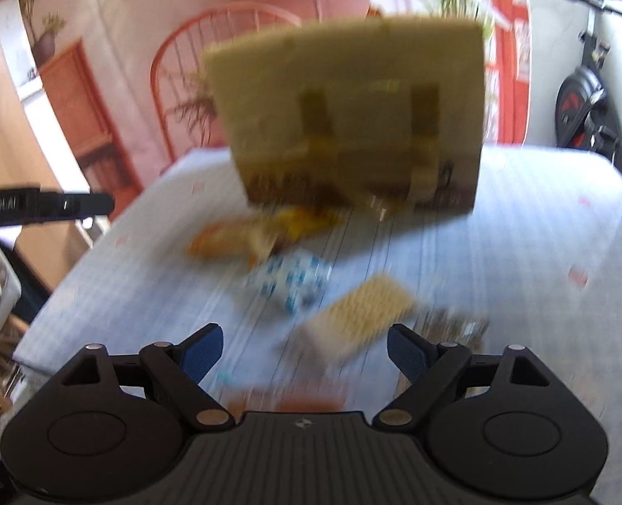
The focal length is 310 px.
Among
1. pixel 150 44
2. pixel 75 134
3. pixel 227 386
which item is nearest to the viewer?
pixel 227 386

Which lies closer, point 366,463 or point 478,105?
point 366,463

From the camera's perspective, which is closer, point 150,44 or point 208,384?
point 208,384

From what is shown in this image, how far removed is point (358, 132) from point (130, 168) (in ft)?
2.186

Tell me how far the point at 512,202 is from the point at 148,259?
1.545 ft

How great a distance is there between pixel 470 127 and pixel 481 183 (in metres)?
0.134

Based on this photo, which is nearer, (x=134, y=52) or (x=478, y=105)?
(x=478, y=105)

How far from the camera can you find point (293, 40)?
0.237m

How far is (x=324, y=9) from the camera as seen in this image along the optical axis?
469 mm

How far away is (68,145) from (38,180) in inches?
15.04

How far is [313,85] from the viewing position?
0.878 feet

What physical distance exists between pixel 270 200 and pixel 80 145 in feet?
2.140

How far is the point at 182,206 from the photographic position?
457 millimetres

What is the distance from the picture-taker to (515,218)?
11.95 inches

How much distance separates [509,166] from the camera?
385 mm

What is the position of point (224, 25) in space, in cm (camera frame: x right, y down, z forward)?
(-16.9, -45.5, 48.5)

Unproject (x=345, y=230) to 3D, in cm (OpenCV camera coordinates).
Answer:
(3.8, -2.4, 34.3)

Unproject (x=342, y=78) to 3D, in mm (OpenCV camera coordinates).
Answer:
(30, -160, 256)

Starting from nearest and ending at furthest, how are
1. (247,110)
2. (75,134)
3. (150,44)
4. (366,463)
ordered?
(366,463) → (247,110) → (150,44) → (75,134)

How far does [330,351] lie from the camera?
219mm

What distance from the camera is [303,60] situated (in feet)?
0.820

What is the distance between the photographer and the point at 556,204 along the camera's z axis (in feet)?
1.003

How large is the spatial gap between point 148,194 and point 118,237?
0.126 metres
